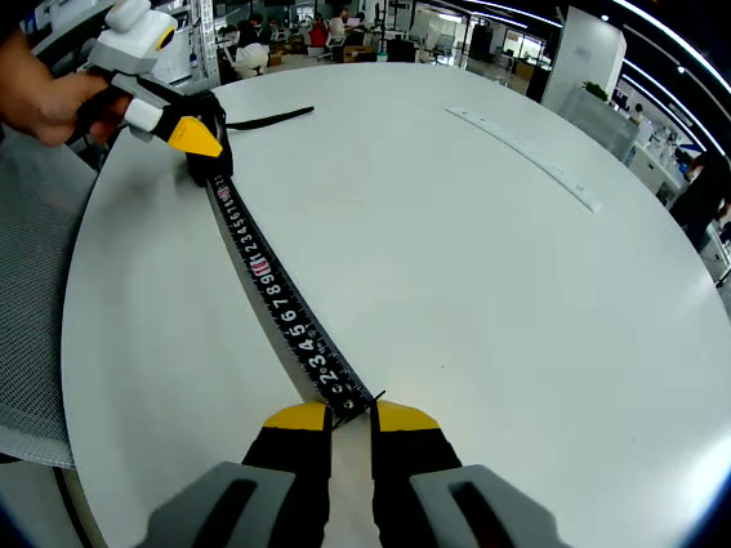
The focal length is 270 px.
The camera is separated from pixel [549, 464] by 0.103 m.
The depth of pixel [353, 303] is 0.161 m.
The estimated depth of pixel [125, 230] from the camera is 0.184 m.
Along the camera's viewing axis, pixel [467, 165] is 0.275 m out.
